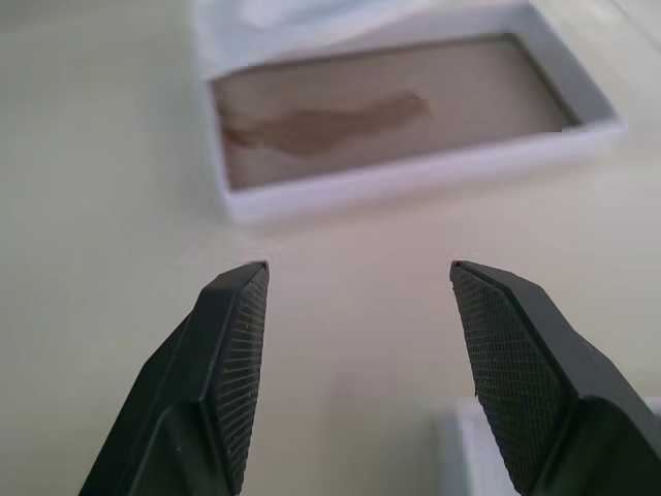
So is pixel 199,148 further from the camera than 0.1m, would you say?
Yes.
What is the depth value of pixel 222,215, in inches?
6.7
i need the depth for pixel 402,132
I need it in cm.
19.7
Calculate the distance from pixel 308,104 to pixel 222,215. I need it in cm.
7.5
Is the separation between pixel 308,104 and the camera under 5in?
No.
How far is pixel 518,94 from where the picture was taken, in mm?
216
